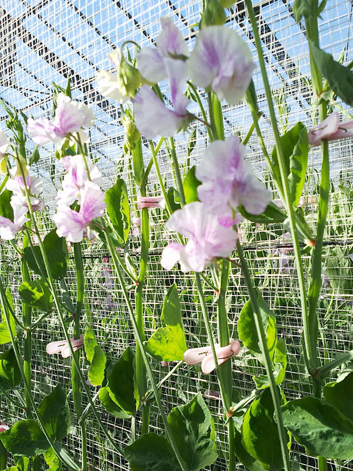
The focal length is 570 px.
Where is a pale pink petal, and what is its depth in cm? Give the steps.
Location: (222, 63)
Edge pixels: (206, 27), (237, 102)
Apparent size = sqrt((237 - 206)**2 + (102 - 27)**2) = 81 px
Physical size ~ 4.3 cm
Depth = focal length * physical size / apparent size = 570 * 4.3 / 81 = 30.3 cm
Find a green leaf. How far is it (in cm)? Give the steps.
Location: (294, 159)
Edge pixels: (294, 205), (297, 122)
Apparent size = sqrt((297 - 294)**2 + (205 - 122)**2) = 83 px
Physical size ~ 5.8 cm
Depth = focal length * physical size / apparent size = 570 * 5.8 / 83 = 39.8 cm
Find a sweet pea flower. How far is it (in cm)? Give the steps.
Location: (229, 181)
Edge pixels: (214, 141), (237, 221)
Apparent size = sqrt((237 - 214)**2 + (221 - 141)**2) = 83 px
Physical size ~ 4.4 cm
Depth = focal length * physical size / apparent size = 570 * 4.4 / 83 = 30.2 cm
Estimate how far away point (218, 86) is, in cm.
30.4
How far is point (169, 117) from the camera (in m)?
0.31
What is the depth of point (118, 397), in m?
0.57
